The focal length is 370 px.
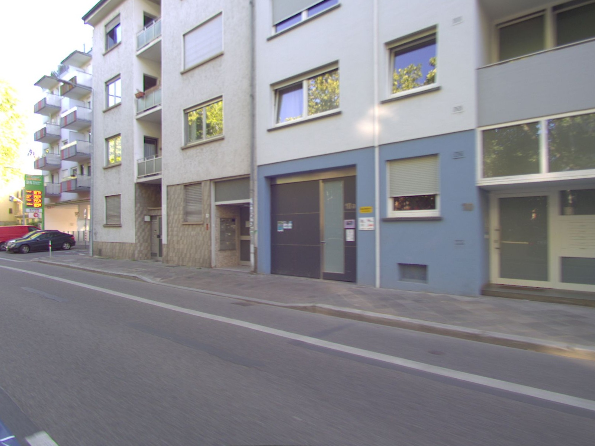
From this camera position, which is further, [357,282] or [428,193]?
[357,282]

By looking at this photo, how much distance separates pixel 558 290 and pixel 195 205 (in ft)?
36.1

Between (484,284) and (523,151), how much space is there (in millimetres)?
2685

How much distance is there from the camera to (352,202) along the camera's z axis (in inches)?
390

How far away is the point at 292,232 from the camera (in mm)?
11132

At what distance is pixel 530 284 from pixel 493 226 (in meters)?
1.36

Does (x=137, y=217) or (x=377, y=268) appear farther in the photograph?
(x=137, y=217)

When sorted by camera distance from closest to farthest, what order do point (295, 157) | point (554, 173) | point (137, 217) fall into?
point (554, 173)
point (295, 157)
point (137, 217)

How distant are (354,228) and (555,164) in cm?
436

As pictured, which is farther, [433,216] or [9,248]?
[9,248]

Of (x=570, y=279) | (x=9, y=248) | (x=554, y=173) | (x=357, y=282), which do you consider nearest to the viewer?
(x=554, y=173)

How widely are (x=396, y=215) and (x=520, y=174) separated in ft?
8.35

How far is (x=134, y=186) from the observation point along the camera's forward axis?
16377 mm

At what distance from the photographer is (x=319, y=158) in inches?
401

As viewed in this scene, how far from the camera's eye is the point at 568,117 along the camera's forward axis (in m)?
7.18

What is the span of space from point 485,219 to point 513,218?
74 centimetres

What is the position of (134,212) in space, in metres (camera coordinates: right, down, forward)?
(-7.40, -0.48, 16.31)

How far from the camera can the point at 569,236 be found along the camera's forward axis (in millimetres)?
7866

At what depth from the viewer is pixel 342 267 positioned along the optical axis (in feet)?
33.1

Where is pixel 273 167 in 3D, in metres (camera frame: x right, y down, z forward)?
(-0.76, -1.63, 11.22)

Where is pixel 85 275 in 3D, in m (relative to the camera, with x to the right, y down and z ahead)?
(-8.00, 1.91, 13.47)

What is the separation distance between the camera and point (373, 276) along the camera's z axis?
30.1 ft

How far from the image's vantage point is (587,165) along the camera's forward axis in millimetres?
6863
